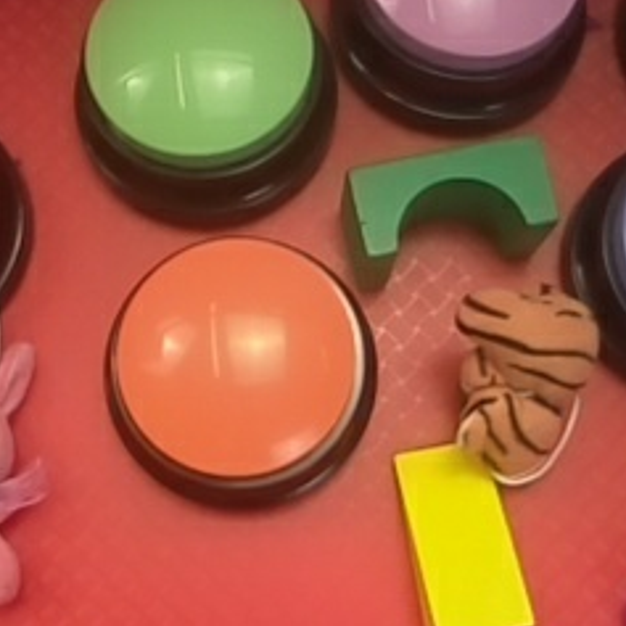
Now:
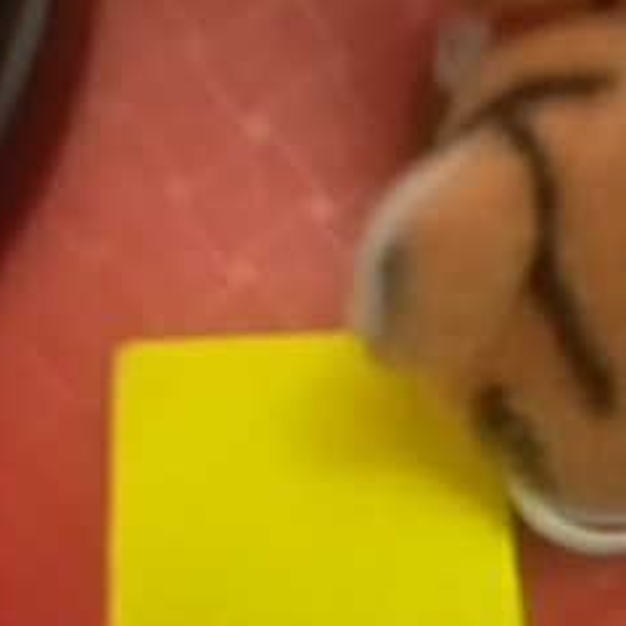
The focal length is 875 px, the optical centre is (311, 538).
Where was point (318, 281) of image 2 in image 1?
[439, 433]
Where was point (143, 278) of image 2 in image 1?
[397, 439]
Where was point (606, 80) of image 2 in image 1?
[494, 399]
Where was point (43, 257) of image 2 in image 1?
[372, 437]
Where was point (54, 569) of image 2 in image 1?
[385, 512]
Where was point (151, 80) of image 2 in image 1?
[391, 391]
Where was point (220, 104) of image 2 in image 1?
[408, 394]
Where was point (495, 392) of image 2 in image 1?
[484, 453]
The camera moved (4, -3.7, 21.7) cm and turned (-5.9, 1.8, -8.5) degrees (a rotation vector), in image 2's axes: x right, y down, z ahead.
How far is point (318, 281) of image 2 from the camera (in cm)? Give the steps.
Match in image 1: (439, 433)
Lens distortion: small
Without the rotation = (439, 433) rotated by (5.9, -1.8, 8.5) degrees = (434, 360)
Shift in x = 434 − 318 = 116 px
Pixels from centre = 434 − 311 = 123 px
Depth = (focal length × move right − pixels from centre × move ahead) ÷ shift = (875 × 4 − 123 × 21.7) ÷ 116 = (3500 − 2669.1) ÷ 116 = 830.9 ÷ 116 = 7.2 cm
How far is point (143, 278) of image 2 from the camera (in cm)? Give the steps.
Match in image 1: (397, 439)
Lens distortion: small
Without the rotation = (397, 439) rotated by (5.9, -1.8, 8.5) degrees = (391, 359)
Shift in x = 391 − 143 = 248 px
Pixels from centre = 391 − 311 = 80 px
Depth = (focal length × move right − pixels from centre × move ahead) ÷ shift = (875 × 4 − 80 × 21.7) ÷ 248 = (3500 − 1736) ÷ 248 = 1764 ÷ 248 = 7.1 cm
